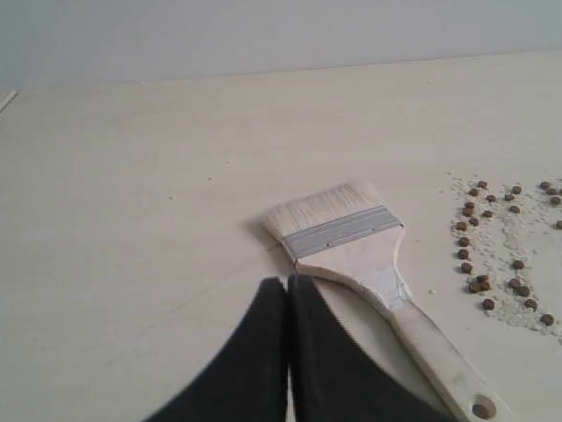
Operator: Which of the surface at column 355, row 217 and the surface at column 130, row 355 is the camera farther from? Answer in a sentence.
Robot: Between the surface at column 130, row 355 and the surface at column 355, row 217, the one that lies farther from the camera is the surface at column 355, row 217.
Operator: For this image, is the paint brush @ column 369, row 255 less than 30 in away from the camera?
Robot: yes
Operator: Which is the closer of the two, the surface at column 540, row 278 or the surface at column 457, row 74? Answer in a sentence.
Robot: Checking the surface at column 540, row 278 against the surface at column 457, row 74, the one with less depth is the surface at column 540, row 278.
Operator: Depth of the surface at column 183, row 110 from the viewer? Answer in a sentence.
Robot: The camera depth at the surface at column 183, row 110 is 22.9 in.
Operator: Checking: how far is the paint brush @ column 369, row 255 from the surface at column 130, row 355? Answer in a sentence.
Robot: Measured point to point, the paint brush @ column 369, row 255 and the surface at column 130, row 355 are 7.1 in apart.
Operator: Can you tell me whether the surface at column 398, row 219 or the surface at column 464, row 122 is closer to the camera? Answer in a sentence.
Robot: Measured from the camera, the closer of the surface at column 398, row 219 and the surface at column 464, row 122 is the surface at column 398, row 219.
